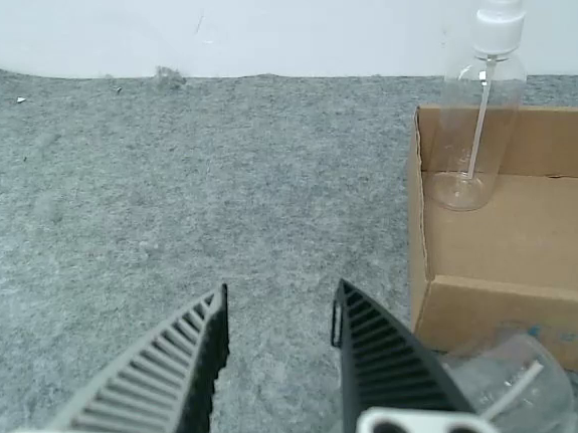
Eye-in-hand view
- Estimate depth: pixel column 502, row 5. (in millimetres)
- ~212mm.
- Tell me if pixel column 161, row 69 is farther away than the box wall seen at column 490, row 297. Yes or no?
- Yes.
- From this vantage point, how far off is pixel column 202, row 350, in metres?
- ~0.098m.
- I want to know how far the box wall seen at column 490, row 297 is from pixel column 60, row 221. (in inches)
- ~9.5in.
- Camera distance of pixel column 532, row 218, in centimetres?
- ~25.0cm.
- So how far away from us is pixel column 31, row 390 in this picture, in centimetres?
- ~20.8cm.
